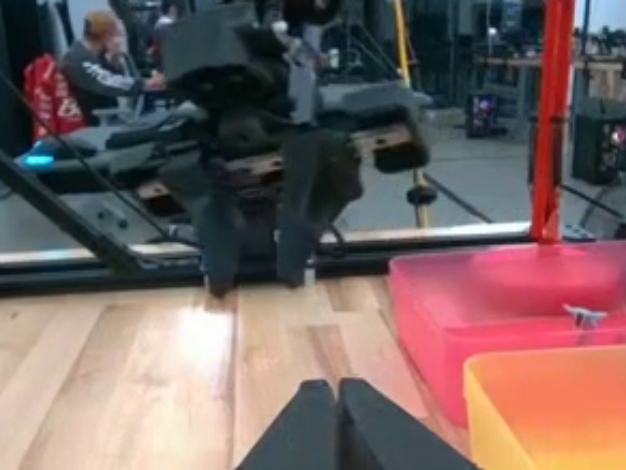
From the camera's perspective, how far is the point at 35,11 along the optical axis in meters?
4.93

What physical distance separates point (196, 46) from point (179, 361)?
0.983 ft

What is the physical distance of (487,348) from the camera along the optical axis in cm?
44.2

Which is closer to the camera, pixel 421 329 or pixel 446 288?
pixel 421 329

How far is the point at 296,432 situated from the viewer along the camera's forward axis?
8.2 centimetres

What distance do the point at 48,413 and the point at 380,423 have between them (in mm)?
463

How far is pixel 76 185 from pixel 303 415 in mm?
1208

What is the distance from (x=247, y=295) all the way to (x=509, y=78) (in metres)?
5.64

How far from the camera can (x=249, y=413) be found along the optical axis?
0.49m

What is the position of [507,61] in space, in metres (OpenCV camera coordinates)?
(1.478, -1.321, 5.535)

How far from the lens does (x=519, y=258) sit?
65.6 cm

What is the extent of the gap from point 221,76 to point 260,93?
27 mm

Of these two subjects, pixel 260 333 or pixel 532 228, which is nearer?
pixel 260 333

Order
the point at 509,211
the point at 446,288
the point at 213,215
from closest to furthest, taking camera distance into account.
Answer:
the point at 213,215 < the point at 446,288 < the point at 509,211

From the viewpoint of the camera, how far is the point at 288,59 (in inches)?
15.10

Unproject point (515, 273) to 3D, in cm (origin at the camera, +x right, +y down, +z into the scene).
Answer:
(18.7, 3.7, 65.4)

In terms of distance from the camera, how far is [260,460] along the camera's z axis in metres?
0.07

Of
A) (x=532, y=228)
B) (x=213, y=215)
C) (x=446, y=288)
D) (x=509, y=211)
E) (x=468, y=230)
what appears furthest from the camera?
(x=509, y=211)

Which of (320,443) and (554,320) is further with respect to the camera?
(554,320)

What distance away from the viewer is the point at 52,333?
2.087 feet

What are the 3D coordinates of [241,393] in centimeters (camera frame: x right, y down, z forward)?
(-5.4, 11.9, 51.2)

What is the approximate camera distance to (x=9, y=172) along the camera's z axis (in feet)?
2.31

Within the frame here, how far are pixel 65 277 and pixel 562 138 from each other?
52.5 cm
